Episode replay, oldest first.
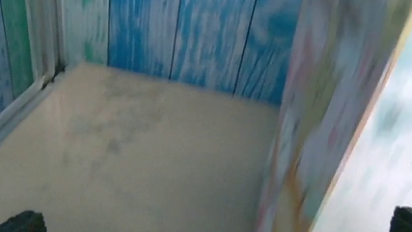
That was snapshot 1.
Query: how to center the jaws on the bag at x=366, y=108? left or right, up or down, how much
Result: right 5.0 cm, up 1.3 cm
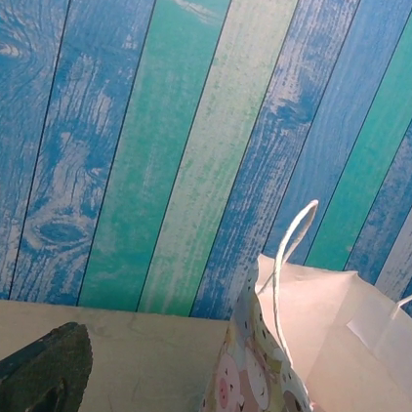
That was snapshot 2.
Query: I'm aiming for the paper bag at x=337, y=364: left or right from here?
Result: right
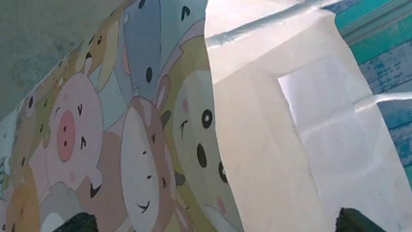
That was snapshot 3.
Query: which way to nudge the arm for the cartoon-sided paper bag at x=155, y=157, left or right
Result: left
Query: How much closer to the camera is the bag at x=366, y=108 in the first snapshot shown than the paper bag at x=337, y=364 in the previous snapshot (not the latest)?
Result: 26.2 cm
